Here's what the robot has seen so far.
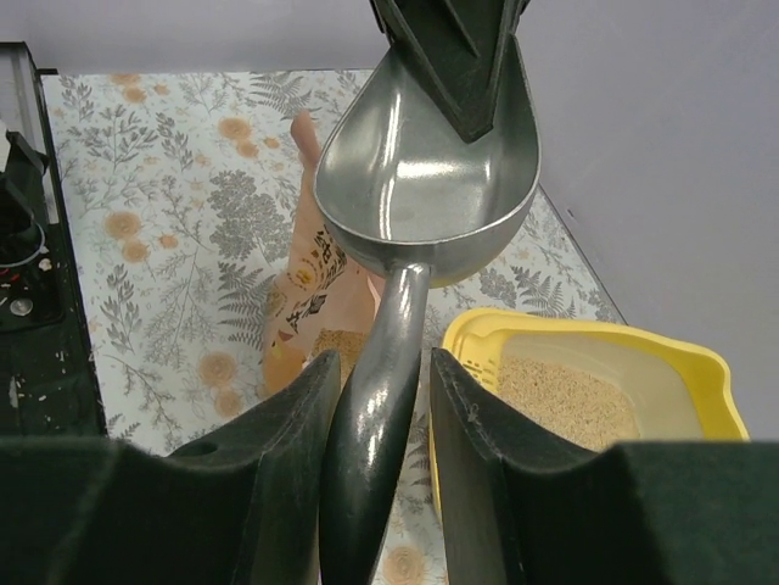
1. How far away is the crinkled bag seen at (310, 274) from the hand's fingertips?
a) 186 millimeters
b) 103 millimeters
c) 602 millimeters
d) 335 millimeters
d) 335 millimeters
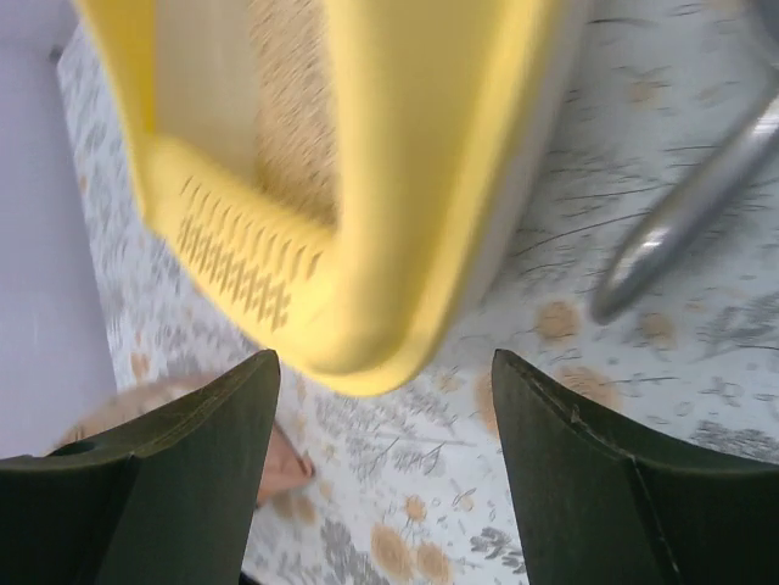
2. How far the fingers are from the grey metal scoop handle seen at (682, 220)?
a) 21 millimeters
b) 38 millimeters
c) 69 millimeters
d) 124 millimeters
d) 124 millimeters
